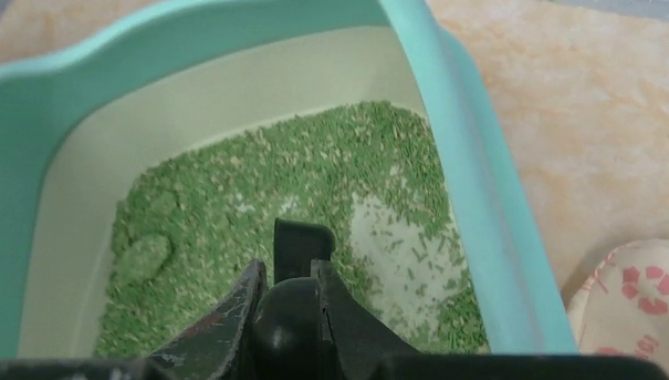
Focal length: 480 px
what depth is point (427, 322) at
32.7cm
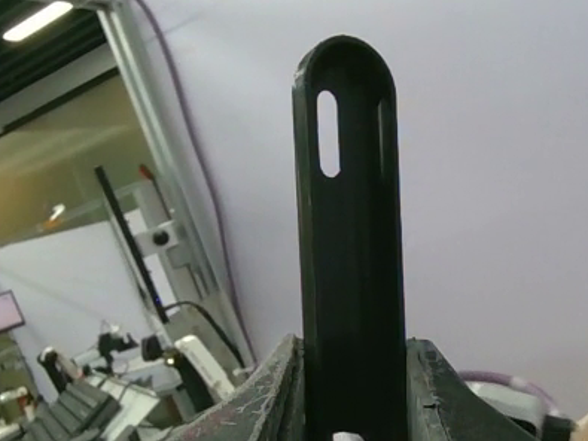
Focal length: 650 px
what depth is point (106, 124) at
441.9cm
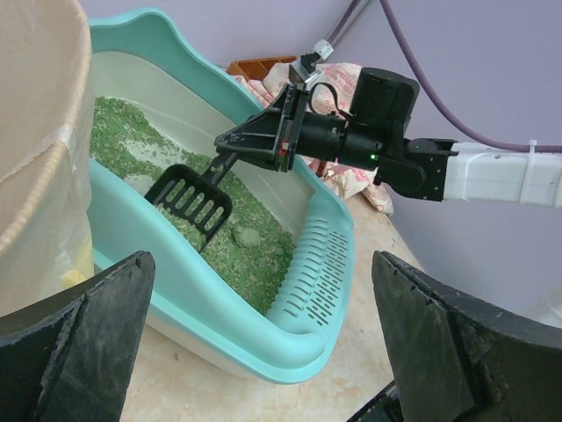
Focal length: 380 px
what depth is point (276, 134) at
46.3cm
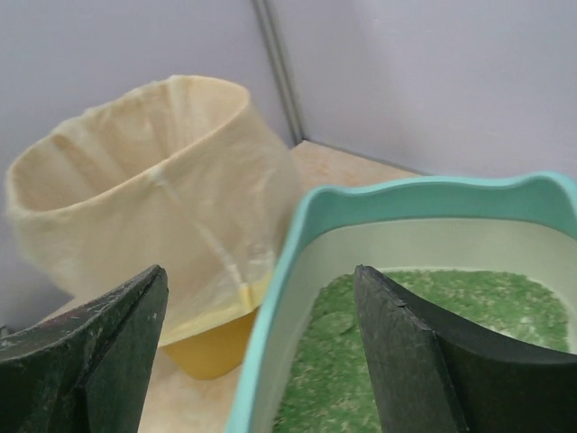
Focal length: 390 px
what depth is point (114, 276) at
34.5cm
